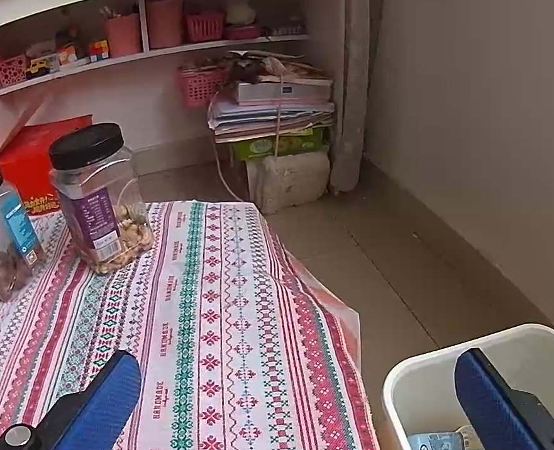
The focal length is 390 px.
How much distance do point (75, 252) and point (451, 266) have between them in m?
0.78

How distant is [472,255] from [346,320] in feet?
1.45

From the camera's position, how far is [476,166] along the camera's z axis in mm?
717

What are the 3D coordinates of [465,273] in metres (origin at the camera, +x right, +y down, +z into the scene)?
(0.421, 0.105, 0.794)

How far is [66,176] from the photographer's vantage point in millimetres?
401

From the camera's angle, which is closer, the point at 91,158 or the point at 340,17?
the point at 91,158

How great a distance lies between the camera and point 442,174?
0.83 m

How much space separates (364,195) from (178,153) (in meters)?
0.68

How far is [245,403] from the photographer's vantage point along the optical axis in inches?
12.10

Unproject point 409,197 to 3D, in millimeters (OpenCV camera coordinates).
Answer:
(344, -74, 973)

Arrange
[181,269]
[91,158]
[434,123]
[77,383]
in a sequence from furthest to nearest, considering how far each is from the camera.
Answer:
1. [434,123]
2. [181,269]
3. [91,158]
4. [77,383]

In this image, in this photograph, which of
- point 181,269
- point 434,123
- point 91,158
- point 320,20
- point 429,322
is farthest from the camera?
point 320,20

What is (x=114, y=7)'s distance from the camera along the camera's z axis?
3.105 feet

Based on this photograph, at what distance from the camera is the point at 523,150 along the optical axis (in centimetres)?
58.8

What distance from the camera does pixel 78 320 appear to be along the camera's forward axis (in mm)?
397

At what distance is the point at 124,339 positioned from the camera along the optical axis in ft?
1.23

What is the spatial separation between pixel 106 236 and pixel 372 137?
86.7cm

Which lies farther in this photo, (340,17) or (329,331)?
(340,17)

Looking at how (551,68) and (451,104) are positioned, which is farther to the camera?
(451,104)

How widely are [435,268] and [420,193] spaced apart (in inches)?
7.87

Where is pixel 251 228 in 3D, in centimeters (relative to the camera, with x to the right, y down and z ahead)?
(-3.6, 0.5, 54.8)

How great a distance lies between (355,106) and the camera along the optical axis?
979mm

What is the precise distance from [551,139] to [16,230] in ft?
2.69
